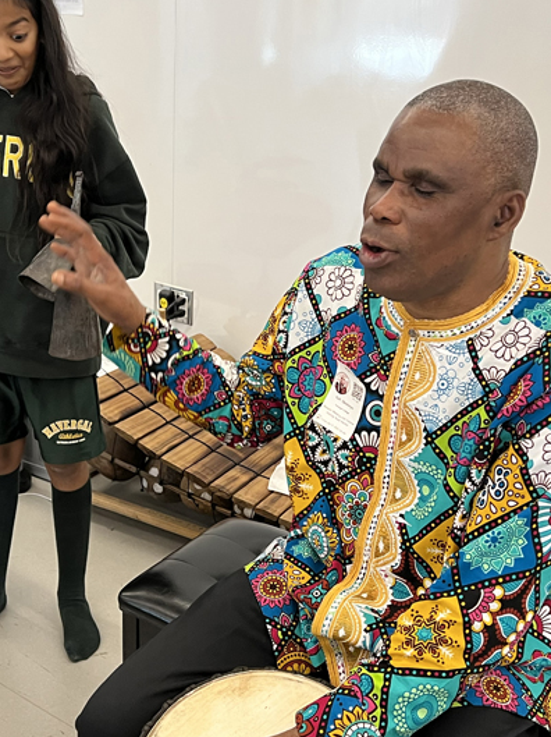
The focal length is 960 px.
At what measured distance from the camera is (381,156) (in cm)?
122

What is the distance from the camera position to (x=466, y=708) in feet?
4.19

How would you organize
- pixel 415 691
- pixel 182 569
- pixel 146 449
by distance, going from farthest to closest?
pixel 146 449 → pixel 182 569 → pixel 415 691

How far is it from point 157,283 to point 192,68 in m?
0.71

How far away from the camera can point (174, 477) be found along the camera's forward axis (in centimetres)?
269

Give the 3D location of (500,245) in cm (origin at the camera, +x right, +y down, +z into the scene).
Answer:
(28, -16, 125)

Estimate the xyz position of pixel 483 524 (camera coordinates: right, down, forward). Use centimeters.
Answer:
(27, 20, 126)

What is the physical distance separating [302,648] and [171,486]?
1335 mm

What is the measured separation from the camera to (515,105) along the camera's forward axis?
121 cm

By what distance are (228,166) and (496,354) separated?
1857mm

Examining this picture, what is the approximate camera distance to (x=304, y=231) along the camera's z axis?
291 cm

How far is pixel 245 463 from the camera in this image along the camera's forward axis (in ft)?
8.77

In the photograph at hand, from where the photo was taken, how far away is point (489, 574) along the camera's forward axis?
125 centimetres

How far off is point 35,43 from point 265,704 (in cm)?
130

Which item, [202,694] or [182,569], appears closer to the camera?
[202,694]

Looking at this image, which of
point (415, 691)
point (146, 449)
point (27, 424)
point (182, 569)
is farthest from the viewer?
point (146, 449)

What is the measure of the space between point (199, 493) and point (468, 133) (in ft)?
5.38

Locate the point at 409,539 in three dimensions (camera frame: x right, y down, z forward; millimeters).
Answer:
(180, 231, 1316)

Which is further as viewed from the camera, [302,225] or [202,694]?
[302,225]

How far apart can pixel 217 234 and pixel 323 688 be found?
199cm

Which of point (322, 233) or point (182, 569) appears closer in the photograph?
point (182, 569)

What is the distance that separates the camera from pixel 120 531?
2.83 m

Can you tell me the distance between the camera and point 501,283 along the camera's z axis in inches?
51.0
